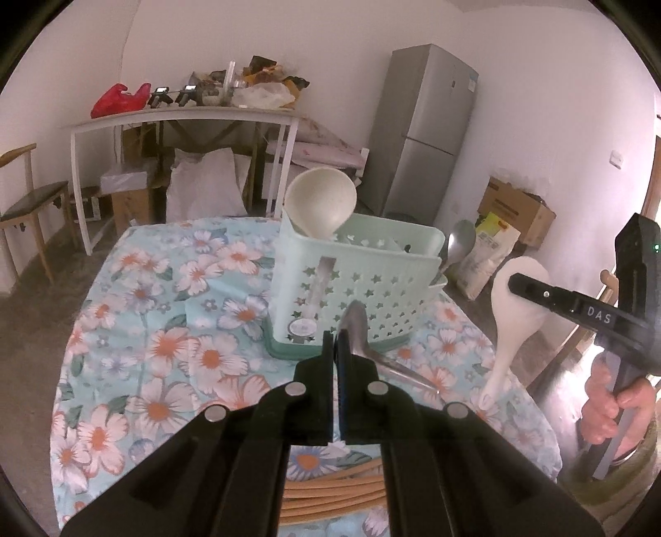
- range to the white ladle at 319,202: 0.199m.
- the mint green star-holed utensil caddy at 356,284 depth value: 0.205m.
- sensor-to-metal spoon at 457,243 distance: 0.252m.
- the fridge at 422,132 depth estimate: 1.679m.
- closest between the white side table at 200,113 and the floral table at 164,331: The floral table.
- depth offset the spot at 355,65 relative to the spot at 300,300: 1.469m.
- range the white ladle at 319,202 to the metal spoon at 457,243: 0.158m.
